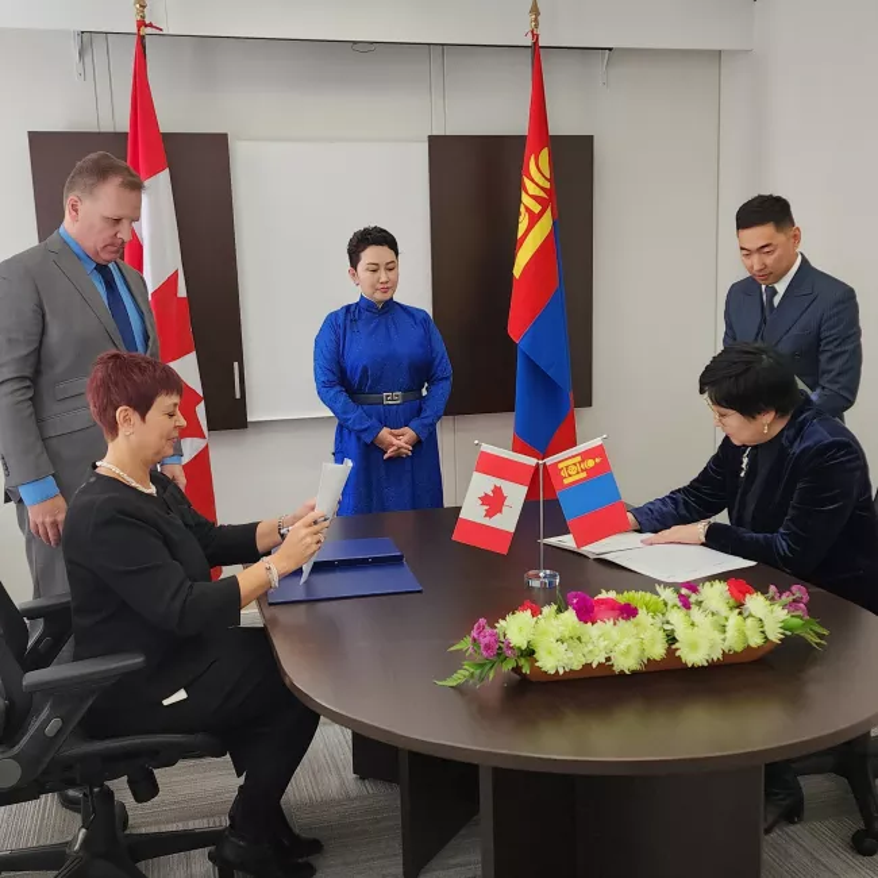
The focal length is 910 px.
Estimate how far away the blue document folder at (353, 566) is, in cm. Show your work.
Endpoints: (267, 597), (419, 584)
Real size ≈ 36.7 cm
Apparent size = √((419 - 267)² + (597 - 584)²) = 153 px
Depth = focal length · real size / apparent size = 910 · 36.7 / 153 = 218.3 cm
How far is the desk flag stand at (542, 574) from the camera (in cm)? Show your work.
Endpoints: (542, 460), (541, 590)
Real size ≈ 29.5 cm
Apparent size = √((542 - 541)² + (590 - 460)²) = 130 px
Depth = focal length · real size / apparent size = 910 · 29.5 / 130 = 206.5 cm
